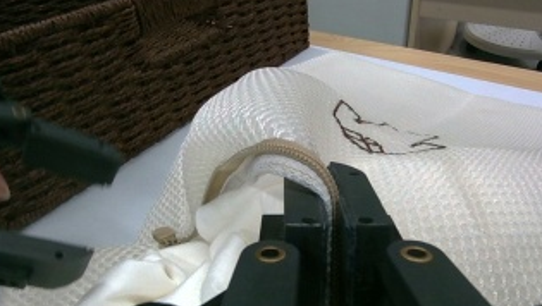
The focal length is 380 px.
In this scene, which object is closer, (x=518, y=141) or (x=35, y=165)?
(x=35, y=165)

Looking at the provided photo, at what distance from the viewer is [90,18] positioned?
26.2 centimetres

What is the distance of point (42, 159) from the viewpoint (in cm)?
18.9

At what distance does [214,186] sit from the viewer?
158mm

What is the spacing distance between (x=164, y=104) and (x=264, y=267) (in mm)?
284

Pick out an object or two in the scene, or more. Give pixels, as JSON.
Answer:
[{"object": "garment", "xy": [210, 248]}]

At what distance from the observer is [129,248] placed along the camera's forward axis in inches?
9.01

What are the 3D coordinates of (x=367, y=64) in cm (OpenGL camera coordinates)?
(9.8, 9.0, -38.1)

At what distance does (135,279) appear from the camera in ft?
0.57

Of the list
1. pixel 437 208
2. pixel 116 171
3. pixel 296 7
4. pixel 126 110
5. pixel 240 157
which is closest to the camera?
pixel 240 157

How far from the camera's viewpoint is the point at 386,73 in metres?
0.37

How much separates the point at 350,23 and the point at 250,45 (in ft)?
4.06

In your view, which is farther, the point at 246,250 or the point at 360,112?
the point at 360,112

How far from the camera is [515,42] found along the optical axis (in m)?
1.51

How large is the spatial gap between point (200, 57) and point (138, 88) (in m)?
0.07

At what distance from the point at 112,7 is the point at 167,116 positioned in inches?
3.77

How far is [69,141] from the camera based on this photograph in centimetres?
18.9

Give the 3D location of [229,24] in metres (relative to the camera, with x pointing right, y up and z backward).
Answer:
(-0.038, 0.119, -0.357)
